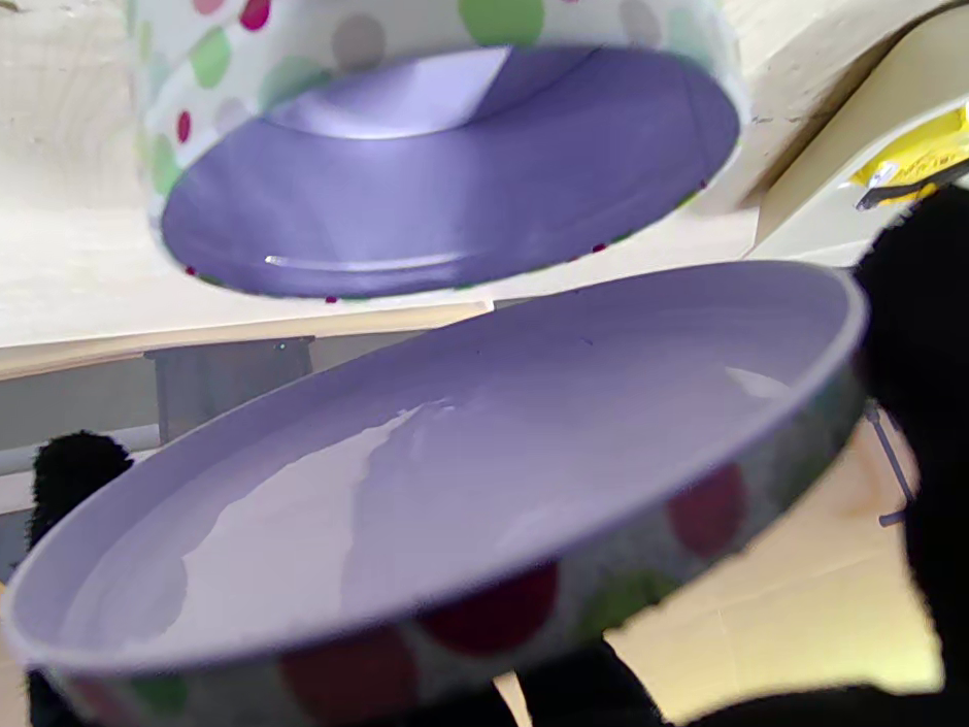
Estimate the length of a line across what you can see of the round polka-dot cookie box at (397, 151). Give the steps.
Physical span ~ 11.7 cm
Opposite edges: (140, 151), (738, 151)
Span in the image = 738 - 140 = 598 px
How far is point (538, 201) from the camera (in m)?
0.181
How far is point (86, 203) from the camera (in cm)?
22.8
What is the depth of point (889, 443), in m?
0.620
